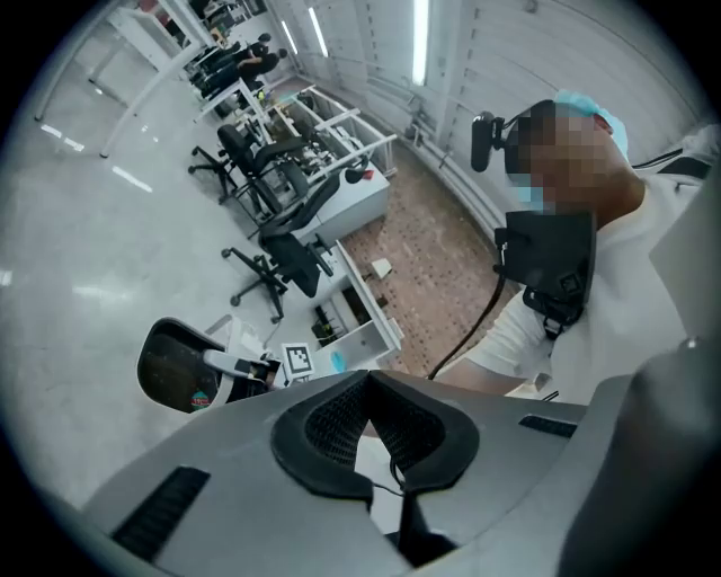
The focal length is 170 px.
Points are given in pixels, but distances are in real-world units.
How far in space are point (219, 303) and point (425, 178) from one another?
9.334ft

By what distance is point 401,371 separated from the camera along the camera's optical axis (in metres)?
1.906

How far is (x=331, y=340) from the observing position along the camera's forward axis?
6.132ft

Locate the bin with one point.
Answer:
(170,365)

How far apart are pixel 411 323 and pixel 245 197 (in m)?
2.564

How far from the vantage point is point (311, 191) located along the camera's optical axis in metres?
1.772

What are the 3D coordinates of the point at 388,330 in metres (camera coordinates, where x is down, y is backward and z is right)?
(0.360, -1.439, 0.210)

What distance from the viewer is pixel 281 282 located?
54.82 inches

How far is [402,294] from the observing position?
2044mm

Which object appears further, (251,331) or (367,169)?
(367,169)

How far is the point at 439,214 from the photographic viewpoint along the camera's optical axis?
2103 mm

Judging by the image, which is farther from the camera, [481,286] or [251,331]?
[481,286]

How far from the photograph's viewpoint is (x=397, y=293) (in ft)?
6.743

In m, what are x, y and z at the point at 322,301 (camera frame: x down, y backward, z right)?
(0.147, -2.002, -0.491)

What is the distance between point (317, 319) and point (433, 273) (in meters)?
1.517

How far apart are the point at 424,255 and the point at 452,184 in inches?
43.75

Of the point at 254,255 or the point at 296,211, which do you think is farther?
the point at 254,255

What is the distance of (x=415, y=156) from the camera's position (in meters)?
2.300
